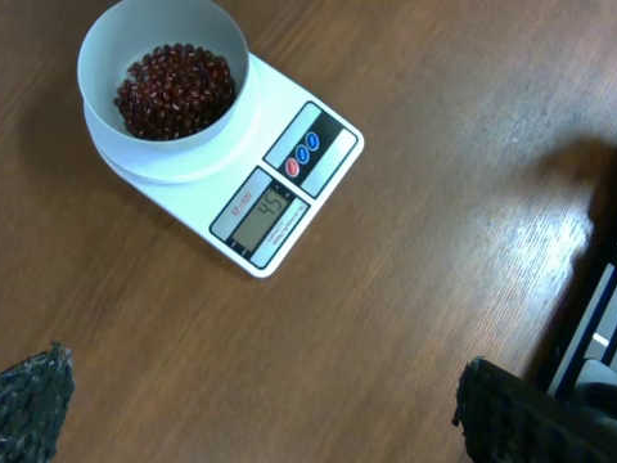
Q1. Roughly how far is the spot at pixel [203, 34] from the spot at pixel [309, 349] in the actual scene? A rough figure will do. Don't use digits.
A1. Ten inches.

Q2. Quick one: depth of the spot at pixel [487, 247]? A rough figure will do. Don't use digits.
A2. Fifteen inches.

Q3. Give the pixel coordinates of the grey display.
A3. [274, 215]

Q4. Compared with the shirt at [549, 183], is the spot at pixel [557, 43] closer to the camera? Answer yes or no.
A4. Not visible.

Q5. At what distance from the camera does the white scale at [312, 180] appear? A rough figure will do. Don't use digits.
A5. Fourteen inches.

